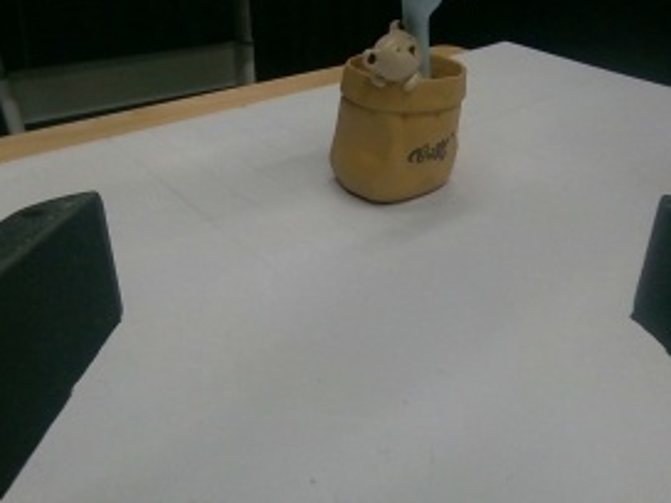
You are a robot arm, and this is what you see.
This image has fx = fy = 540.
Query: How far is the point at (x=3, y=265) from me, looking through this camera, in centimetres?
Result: About 6.6 centimetres from the camera.
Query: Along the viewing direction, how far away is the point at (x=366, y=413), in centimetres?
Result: Its depth is about 20.7 centimetres.
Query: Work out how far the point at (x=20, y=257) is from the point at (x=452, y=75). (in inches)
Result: About 12.6 inches, straight-line.
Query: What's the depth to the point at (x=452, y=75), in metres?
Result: Maybe 0.343 metres.
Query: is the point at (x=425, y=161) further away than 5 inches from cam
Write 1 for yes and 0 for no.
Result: 1
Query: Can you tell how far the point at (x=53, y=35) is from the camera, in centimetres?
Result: I'd say 154.3 centimetres.
